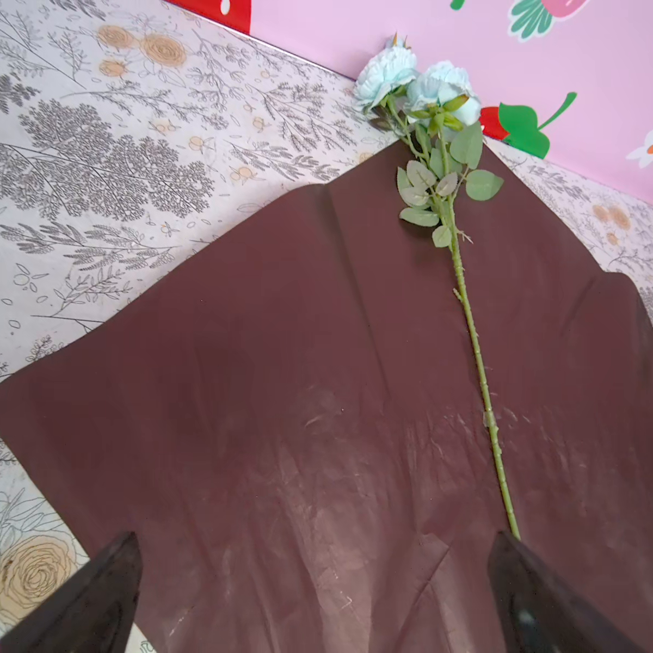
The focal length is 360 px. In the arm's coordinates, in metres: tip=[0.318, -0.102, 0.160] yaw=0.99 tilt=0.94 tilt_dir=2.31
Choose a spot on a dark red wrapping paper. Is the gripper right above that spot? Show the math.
Dark red wrapping paper: at (258, 425)
Spot straight below the gripper: (235, 537)
Offset right in the picture ≈ 0.009 m
Offset up in the picture ≈ 0.065 m
Picture right, in the arm's axes = (cos(yaw), sin(yaw)) = (cos(0.99), sin(0.99)) = (0.549, 0.836)
Picture up, in the arm's axes = (-sin(yaw), cos(yaw)) = (-0.836, 0.549)
Move = offset right × picture right + offset up × picture up = 0.009 × (0.549, 0.836) + 0.065 × (-0.836, 0.549) = (-0.049, 0.043) m
New position = tip + move = (0.318, -0.102) + (-0.049, 0.043) = (0.269, -0.059) m
Length of the move = √((-0.049)² + 0.043²) = 0.065 m
Lined up (within 0.02 m)? 0.065 ≥ 0.02, so no
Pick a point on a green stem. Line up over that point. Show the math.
Green stem: at (457, 259)
Spot straight below the gripper: (235, 537)
Offset right in the picture ≈ 0.198 m
Offset up in the picture ≈ 0.228 m
Picture right, in the arm's axes = (cos(yaw), sin(yaw)) = (cos(0.99), sin(0.99)) = (0.549, 0.836)
Picture up, in the arm's axes = (-sin(yaw), cos(yaw)) = (-0.836, 0.549)
Move = offset right × picture right + offset up × picture up = 0.198 × (0.549, 0.836) + 0.228 × (-0.836, 0.549) = (-0.082, 0.291) m
New position = tip + move = (0.318, -0.102) + (-0.082, 0.291) = (0.236, 0.189) m
Length of the move = √((-0.082)² + 0.291²) = 0.302 m
Lined up before moving (within 0.02 m)? 0.302 ≥ 0.02, so no
